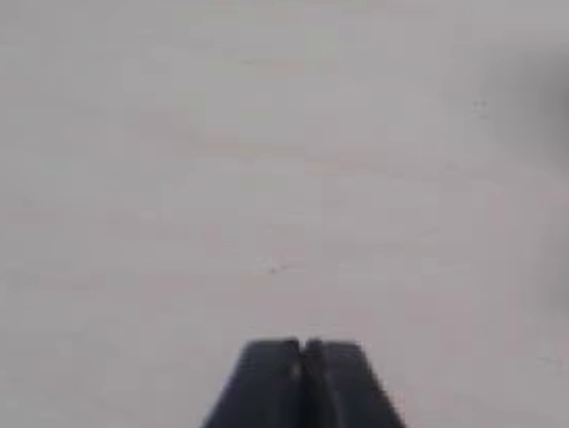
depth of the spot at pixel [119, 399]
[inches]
approximately 12.9 in

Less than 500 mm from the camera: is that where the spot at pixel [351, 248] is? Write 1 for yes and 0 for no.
1

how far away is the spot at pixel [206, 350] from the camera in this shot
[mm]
approximately 349 mm

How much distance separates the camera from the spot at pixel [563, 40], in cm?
approximately 54.8 cm

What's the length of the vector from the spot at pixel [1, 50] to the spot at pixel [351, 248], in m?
approximately 0.200 m

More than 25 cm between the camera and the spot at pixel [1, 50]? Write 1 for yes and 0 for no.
1

